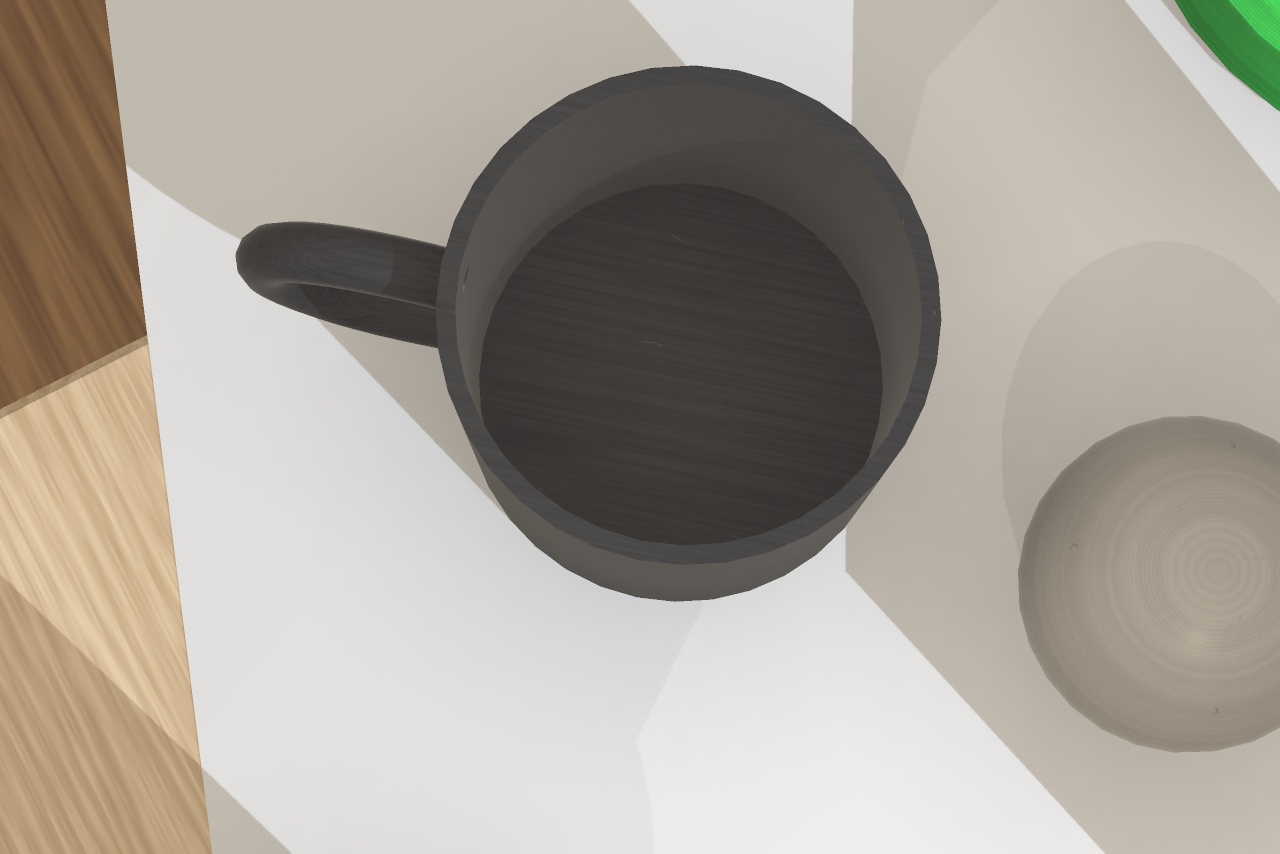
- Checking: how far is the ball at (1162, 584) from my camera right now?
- Approximately 0.512 m
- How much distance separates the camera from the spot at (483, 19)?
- Approximately 0.580 m
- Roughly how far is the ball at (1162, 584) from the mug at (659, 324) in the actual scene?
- Approximately 0.108 m
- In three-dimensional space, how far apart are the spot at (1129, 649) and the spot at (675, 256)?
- Approximately 0.113 m
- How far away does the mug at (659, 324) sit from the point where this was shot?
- Approximately 0.569 m
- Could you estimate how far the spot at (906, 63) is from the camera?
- Approximately 0.579 m
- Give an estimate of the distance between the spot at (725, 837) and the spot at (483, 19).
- Approximately 0.154 m
